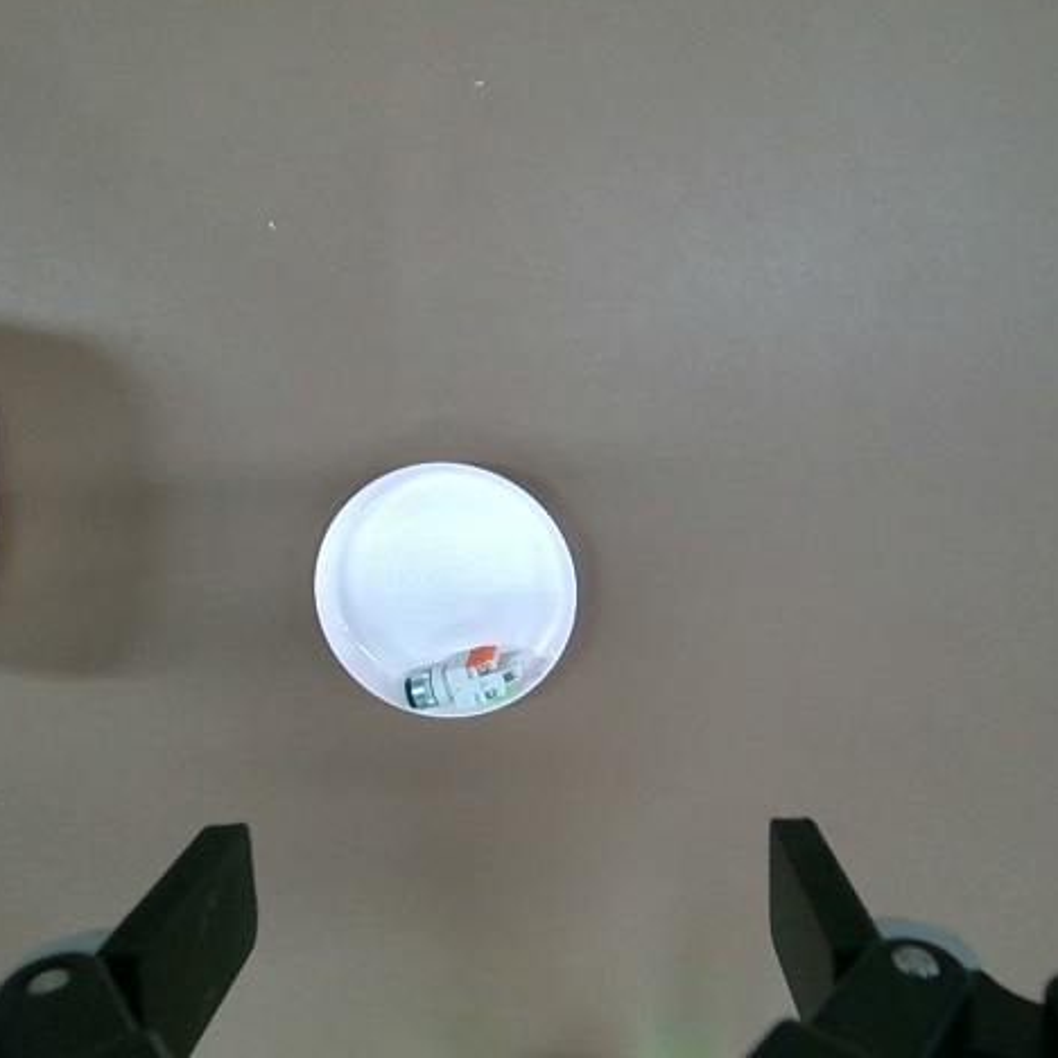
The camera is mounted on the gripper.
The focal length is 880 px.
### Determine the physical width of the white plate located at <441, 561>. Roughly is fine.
18 centimetres.

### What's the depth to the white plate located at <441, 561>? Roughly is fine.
62 centimetres.

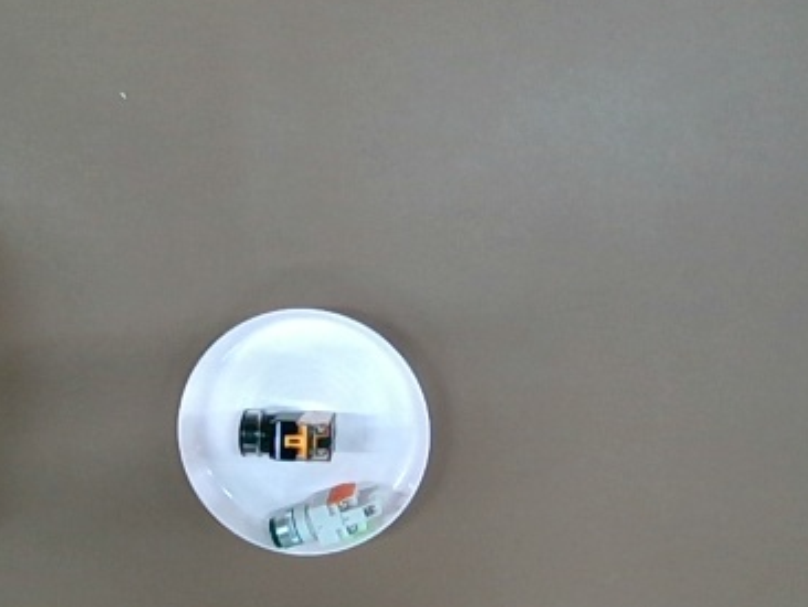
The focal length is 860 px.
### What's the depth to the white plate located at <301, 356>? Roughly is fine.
63 centimetres.

